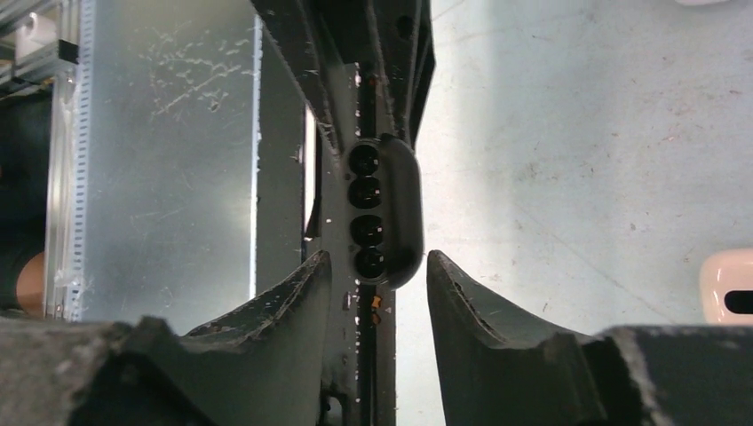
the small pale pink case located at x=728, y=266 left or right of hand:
right
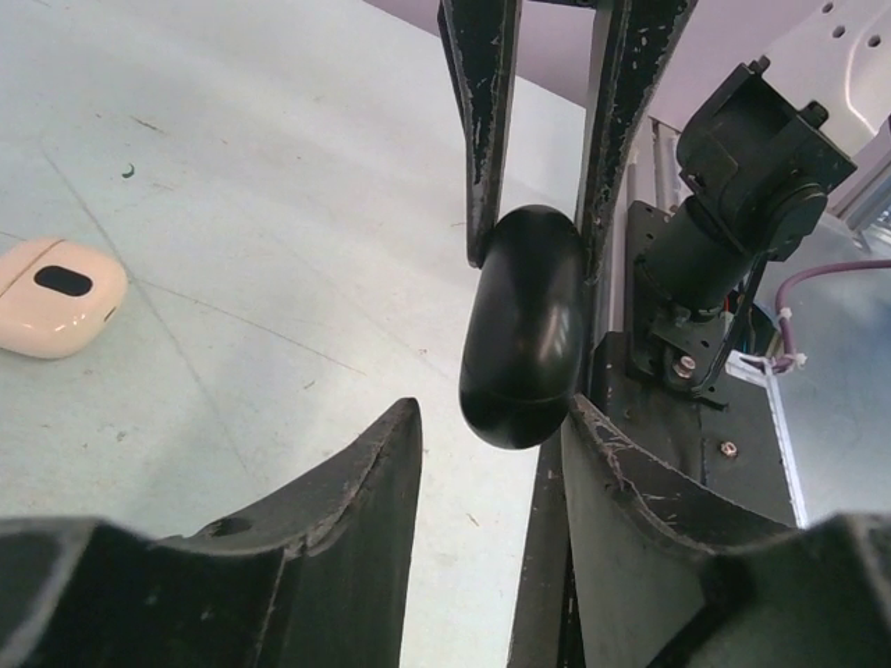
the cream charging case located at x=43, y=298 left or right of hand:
left
